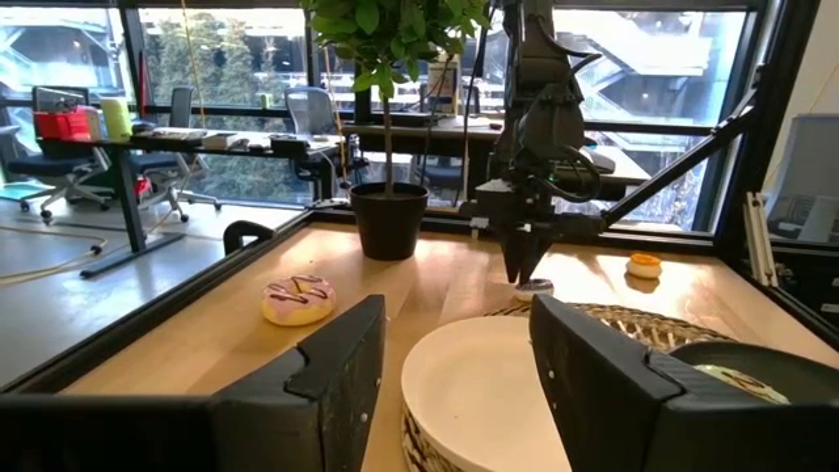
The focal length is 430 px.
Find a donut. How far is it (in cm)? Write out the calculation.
Position in the image: (298, 296)
Edge pixels: (262, 300), (336, 300)
Span in pixels = 336 - 262 = 74 px
True span ≈ 7.4 cm
Depth = focal length · true span / span in pixels = 430 · 7.4 / 74 = 43.0 cm
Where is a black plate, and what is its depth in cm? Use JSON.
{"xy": [802, 379], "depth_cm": 34.0}
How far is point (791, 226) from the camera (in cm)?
190.8
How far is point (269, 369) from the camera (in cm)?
6.6
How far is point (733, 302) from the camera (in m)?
0.520
